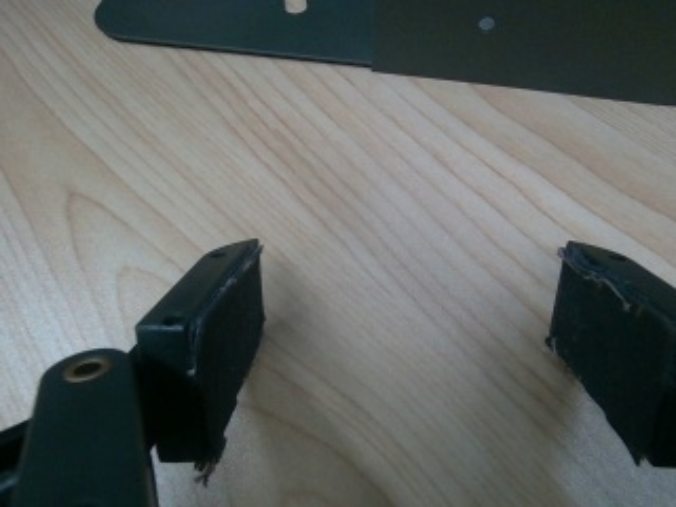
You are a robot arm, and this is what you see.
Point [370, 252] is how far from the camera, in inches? 4.5 inches
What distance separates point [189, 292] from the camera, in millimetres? 73 millimetres
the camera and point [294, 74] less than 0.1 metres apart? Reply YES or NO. NO
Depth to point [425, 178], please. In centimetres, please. 12.6 centimetres
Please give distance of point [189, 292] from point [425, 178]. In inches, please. 3.0 inches
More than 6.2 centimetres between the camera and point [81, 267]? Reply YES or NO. YES
